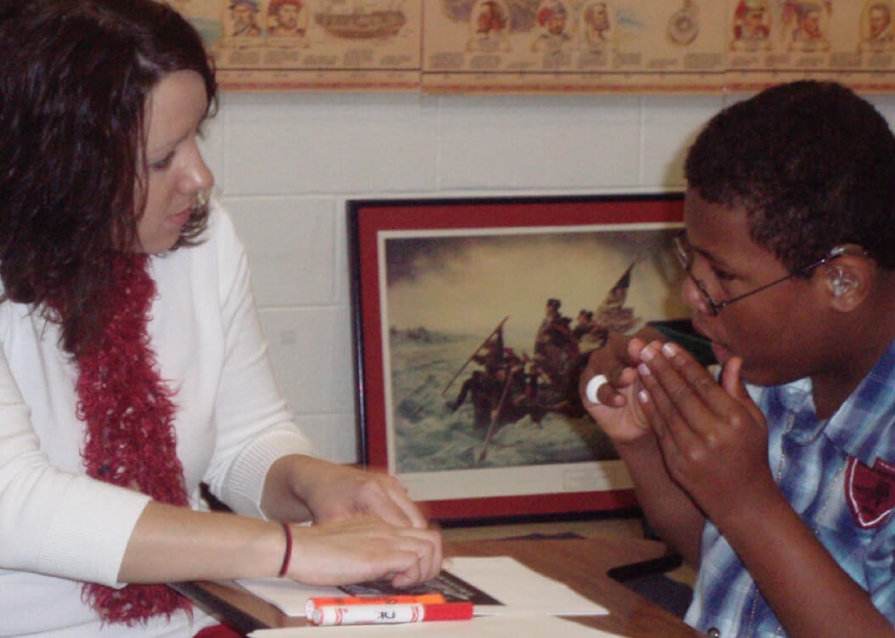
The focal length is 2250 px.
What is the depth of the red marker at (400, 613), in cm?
280.3
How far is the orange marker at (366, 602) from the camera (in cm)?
285.2
